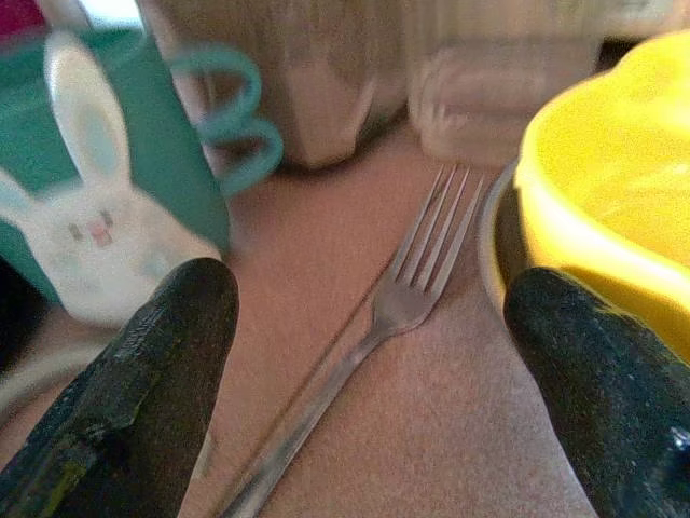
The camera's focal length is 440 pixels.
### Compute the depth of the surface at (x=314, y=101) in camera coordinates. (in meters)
Around 0.189 meters

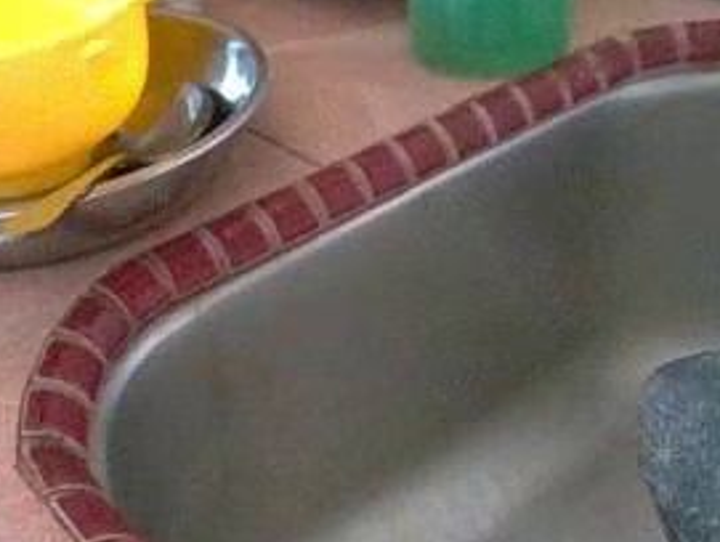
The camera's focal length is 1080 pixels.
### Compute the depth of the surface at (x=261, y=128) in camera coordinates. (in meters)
Around 0.375 meters

